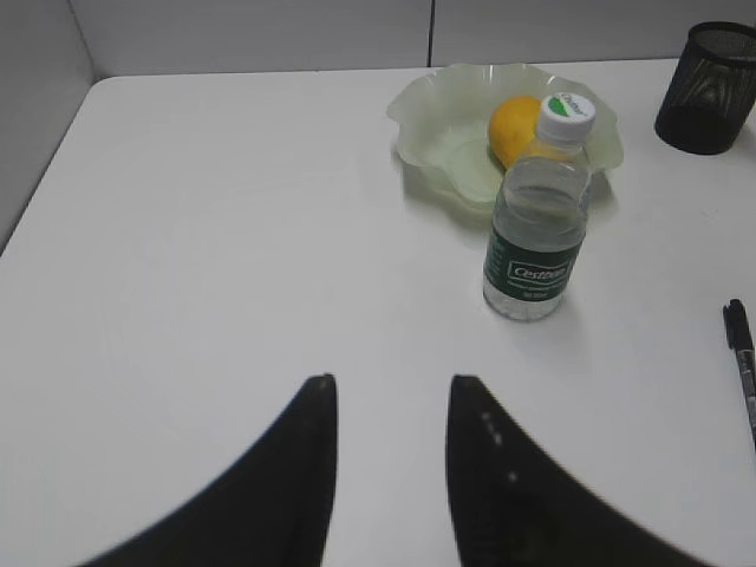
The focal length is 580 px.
With the gripper at the image centre, which of its sides is less likely to bump the bottle at (541, 200), right or left?
Left.
If this photo were cut into a left photo and a right photo, which one, left or right, would the bottle at (541, 200) mostly fit into?
Right.
